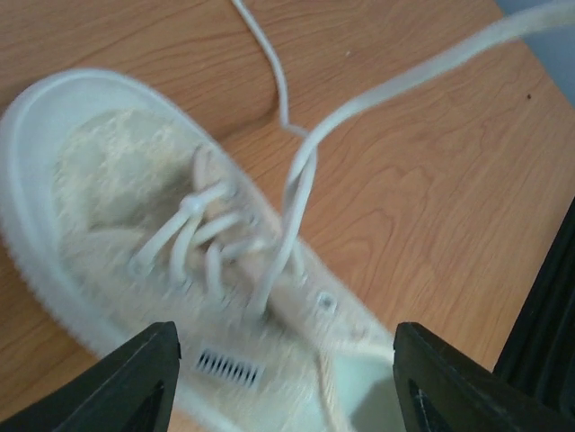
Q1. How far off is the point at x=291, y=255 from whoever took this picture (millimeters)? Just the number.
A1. 138

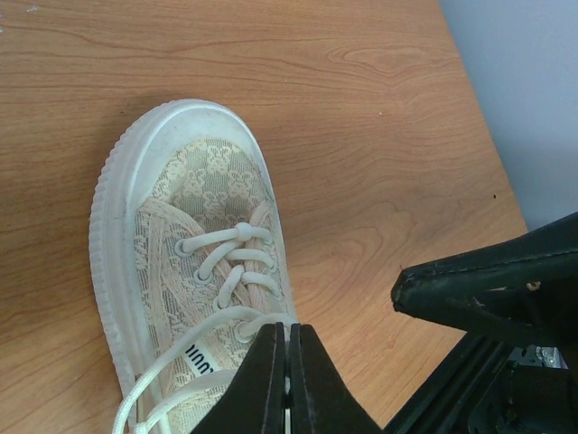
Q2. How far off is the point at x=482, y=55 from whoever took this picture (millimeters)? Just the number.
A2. 595

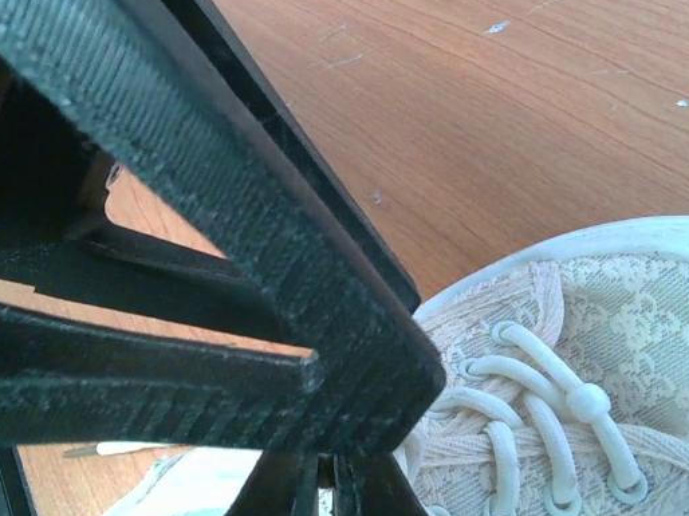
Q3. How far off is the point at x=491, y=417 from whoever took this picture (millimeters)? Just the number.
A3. 134

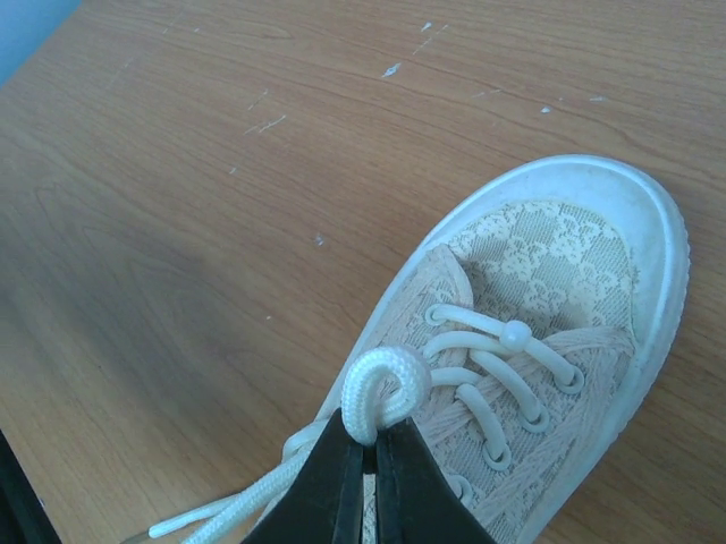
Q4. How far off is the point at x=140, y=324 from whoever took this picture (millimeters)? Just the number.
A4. 266

